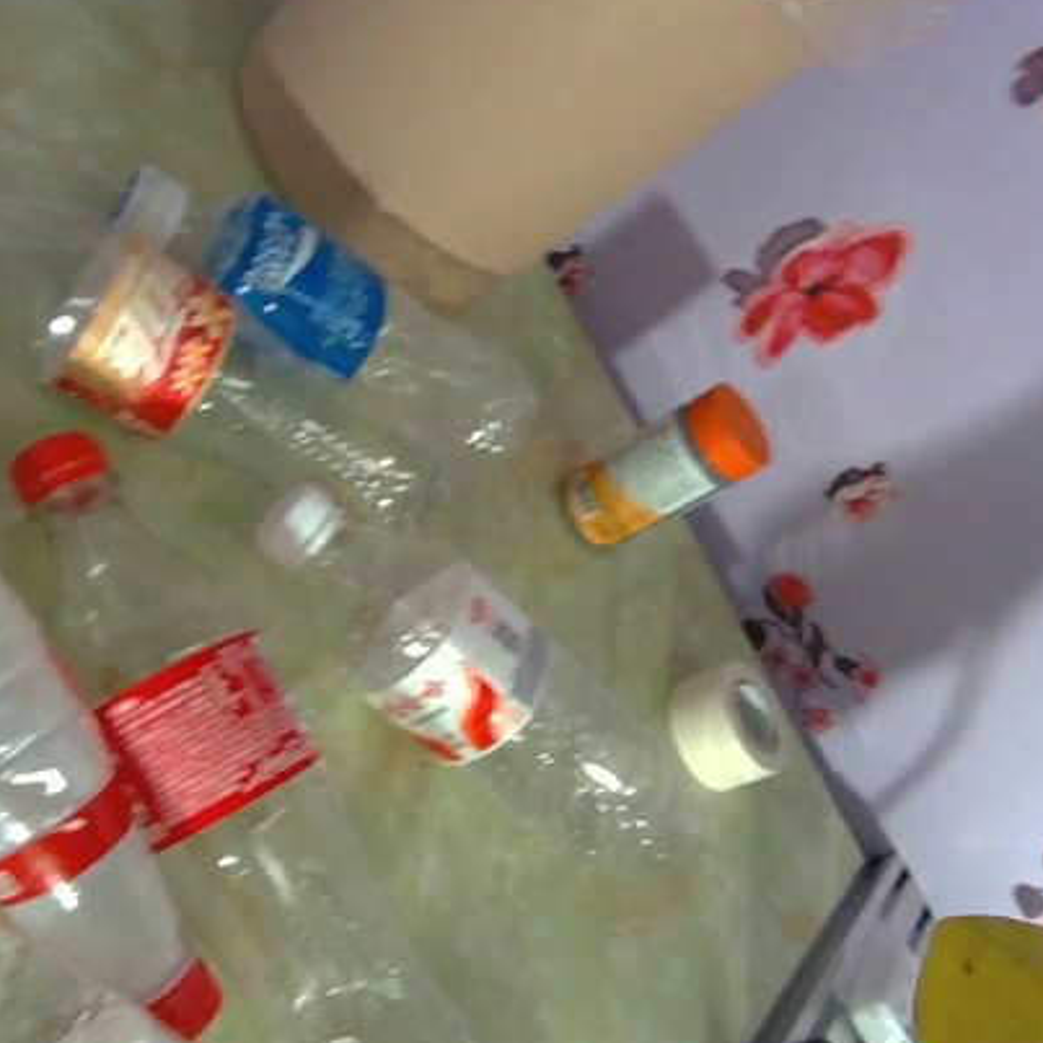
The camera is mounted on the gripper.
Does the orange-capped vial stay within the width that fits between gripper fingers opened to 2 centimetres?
Nope.
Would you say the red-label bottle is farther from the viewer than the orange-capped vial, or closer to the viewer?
Closer.
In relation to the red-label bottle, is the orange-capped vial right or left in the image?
Right.
